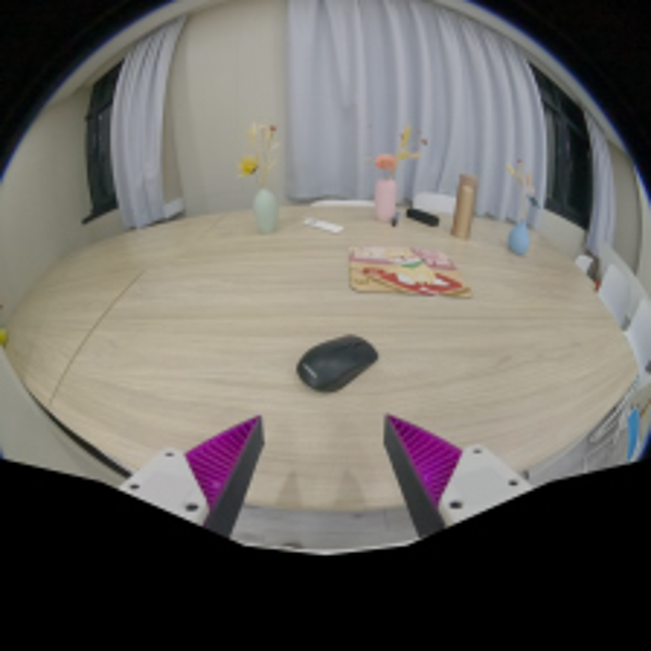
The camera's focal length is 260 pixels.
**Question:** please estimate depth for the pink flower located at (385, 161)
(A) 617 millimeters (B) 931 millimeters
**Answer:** (A) 617 millimeters

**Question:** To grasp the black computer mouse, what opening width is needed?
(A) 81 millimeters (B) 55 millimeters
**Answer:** (B) 55 millimeters

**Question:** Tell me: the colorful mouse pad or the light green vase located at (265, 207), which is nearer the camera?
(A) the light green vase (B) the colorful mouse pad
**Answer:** (B) the colorful mouse pad

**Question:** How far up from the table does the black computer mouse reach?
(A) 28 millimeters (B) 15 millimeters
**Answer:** (A) 28 millimeters

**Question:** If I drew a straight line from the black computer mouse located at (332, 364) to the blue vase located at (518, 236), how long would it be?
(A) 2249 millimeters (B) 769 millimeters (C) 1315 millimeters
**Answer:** (B) 769 millimeters

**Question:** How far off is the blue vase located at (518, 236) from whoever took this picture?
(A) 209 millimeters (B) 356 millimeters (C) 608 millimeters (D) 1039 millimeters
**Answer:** (C) 608 millimeters

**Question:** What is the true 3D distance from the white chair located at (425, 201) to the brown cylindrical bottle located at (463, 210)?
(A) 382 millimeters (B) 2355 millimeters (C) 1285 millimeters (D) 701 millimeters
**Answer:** (D) 701 millimeters

